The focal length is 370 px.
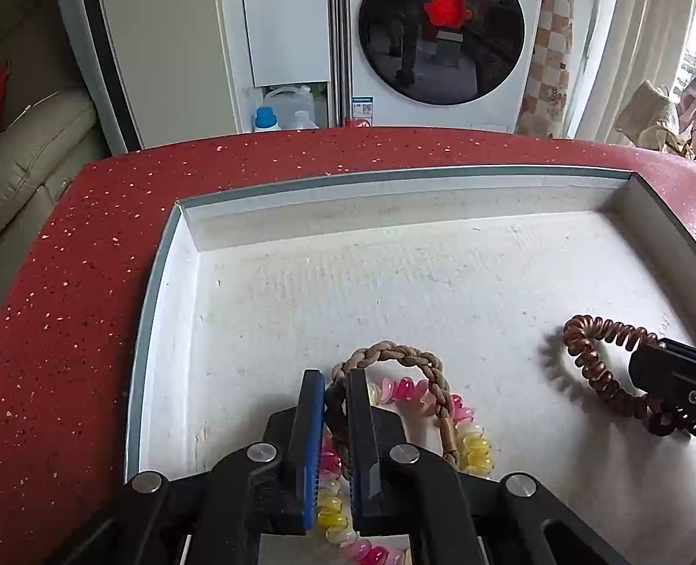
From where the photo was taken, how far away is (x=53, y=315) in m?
0.169

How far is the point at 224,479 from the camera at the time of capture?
0.063m

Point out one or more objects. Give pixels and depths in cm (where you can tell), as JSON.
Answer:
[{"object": "tan braided bracelet", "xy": [393, 356]}, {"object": "washing machine", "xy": [442, 12], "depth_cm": 81.0}, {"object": "pink-and-yellow spiral band", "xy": [475, 449]}, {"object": "white tray", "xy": [176, 307], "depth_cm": 15.2}]

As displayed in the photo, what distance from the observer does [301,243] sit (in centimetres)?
19.3

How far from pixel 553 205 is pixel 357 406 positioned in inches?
7.48

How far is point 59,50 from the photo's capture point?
2.120 feet

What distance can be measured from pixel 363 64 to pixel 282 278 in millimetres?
986

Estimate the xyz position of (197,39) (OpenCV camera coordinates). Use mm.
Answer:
(-307, -506, 605)

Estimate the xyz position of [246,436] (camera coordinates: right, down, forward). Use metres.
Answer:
(-0.038, 0.059, 0.130)

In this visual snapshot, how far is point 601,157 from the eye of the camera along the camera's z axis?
0.907 feet

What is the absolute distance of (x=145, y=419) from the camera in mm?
105

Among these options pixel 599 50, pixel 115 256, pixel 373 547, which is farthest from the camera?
pixel 599 50

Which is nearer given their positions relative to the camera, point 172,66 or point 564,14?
point 172,66

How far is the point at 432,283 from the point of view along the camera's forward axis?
176 millimetres

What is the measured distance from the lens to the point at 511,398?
137 millimetres

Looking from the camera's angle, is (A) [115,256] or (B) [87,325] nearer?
(B) [87,325]

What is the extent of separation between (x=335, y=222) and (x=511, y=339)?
0.345 feet

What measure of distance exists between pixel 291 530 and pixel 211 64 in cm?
83.3
